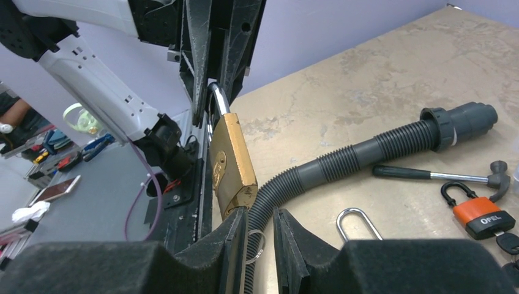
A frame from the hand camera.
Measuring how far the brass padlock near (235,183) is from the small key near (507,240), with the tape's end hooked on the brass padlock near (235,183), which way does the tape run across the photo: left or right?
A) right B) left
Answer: A)
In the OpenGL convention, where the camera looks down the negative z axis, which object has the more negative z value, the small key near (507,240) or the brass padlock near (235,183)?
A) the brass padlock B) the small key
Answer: B)
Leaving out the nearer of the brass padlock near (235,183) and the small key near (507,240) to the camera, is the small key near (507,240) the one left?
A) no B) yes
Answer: B)
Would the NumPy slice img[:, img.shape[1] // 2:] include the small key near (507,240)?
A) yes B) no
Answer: A)
